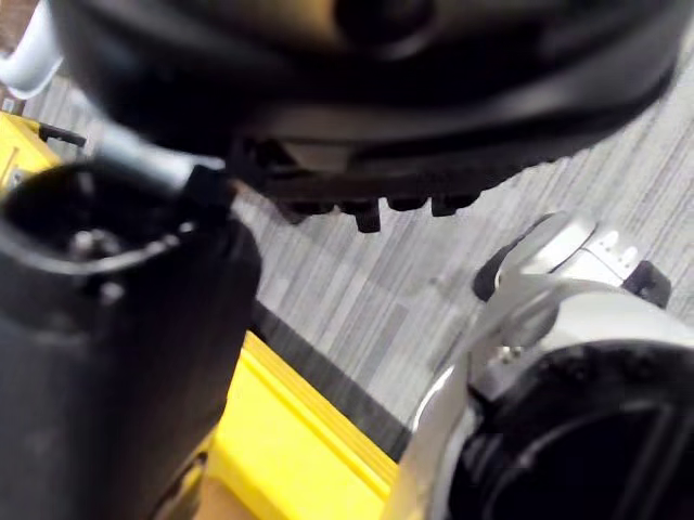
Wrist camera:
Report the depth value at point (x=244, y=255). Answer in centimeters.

6.4 cm

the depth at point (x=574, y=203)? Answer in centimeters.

57.1 cm

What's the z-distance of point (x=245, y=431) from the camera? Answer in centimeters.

56.3 cm

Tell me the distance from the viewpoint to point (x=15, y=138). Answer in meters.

0.870 m

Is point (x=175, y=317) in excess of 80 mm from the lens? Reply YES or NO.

NO

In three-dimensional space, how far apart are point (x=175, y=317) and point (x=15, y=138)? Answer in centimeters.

126.9 cm

